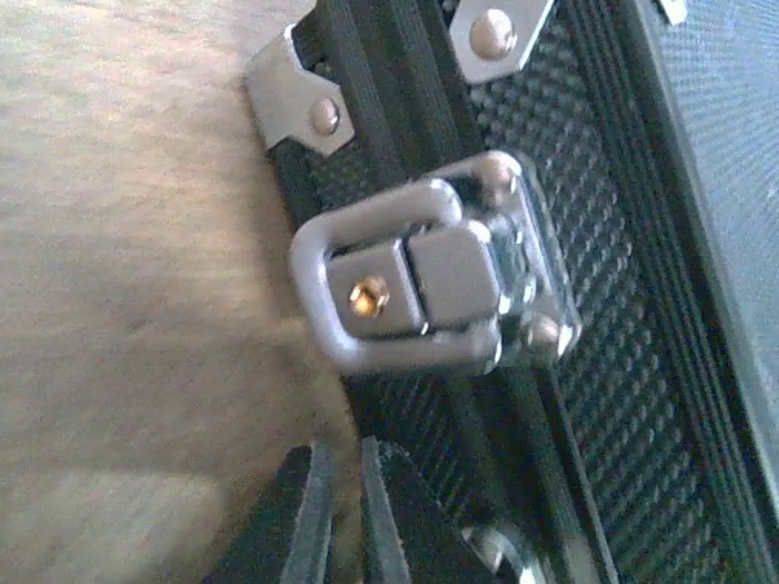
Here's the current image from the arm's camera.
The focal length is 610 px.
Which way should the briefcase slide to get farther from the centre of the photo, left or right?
right
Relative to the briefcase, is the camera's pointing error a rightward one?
no
